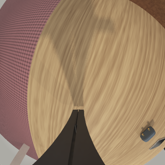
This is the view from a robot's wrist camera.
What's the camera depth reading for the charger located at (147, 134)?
~101 millimetres
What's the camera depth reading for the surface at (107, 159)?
~148 millimetres
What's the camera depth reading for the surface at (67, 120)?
~112 millimetres
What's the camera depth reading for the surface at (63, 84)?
~100 millimetres
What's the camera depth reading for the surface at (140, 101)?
~102 millimetres
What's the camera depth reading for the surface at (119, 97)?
~101 millimetres
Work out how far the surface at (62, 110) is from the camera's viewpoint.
~109 millimetres
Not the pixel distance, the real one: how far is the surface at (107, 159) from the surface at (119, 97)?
~245 millimetres
